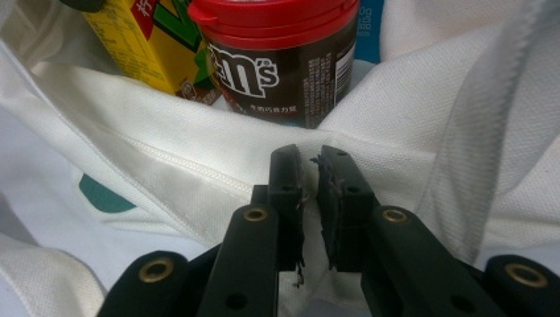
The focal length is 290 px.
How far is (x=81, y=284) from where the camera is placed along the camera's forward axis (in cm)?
11.3

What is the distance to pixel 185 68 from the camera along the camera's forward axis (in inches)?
5.73

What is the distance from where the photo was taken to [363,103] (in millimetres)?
105

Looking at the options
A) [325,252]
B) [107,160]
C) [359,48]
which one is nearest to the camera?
[325,252]

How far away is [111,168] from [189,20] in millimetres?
76

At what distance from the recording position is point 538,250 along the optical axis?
100mm

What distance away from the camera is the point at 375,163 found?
0.336ft

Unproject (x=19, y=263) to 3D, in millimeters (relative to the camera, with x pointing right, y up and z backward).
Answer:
(-105, -42, -115)

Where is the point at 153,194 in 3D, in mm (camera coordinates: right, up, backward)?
(-49, -14, -112)

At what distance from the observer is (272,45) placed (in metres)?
0.096

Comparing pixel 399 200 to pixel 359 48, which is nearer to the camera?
pixel 399 200

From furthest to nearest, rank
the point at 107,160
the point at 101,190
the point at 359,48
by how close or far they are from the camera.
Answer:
1. the point at 359,48
2. the point at 101,190
3. the point at 107,160

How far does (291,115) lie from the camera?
0.121 meters

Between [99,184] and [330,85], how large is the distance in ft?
0.389

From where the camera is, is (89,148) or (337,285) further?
(89,148)

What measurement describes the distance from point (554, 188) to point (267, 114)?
10.2 cm

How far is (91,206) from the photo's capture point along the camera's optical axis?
137 mm

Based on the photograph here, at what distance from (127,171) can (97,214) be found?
3.6 cm

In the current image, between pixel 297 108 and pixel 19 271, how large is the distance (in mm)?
128

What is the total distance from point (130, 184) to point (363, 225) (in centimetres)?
9.2

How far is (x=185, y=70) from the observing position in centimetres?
14.6

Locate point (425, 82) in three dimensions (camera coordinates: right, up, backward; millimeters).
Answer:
(49, 25, -96)

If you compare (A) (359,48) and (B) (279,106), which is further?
(A) (359,48)
